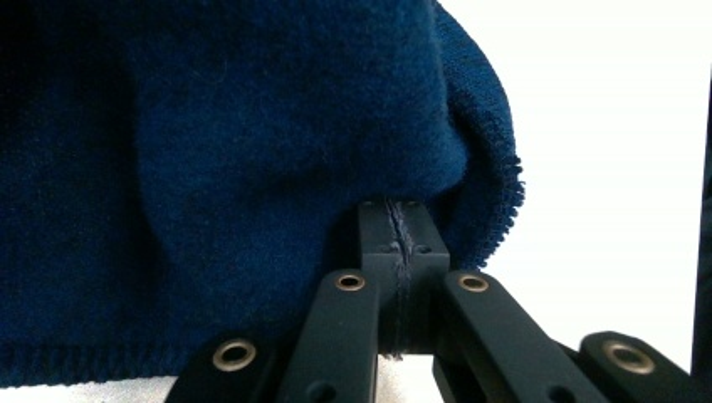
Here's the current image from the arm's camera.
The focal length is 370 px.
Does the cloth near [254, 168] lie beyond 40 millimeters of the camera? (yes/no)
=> yes
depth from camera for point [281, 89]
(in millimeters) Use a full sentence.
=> The estimated depth of point [281, 89] from the camera is 84 millimeters.
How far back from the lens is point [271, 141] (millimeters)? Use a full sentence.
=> Point [271, 141] has a depth from the camera of 89 millimeters.
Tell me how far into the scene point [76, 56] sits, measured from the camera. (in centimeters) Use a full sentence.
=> Seen from the camera, point [76, 56] lies at a depth of 9.0 centimeters.
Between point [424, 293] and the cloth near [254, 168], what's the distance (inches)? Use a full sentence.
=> Between point [424, 293] and the cloth near [254, 168], the distance is 2.0 inches.
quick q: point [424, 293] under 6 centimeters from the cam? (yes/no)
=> no
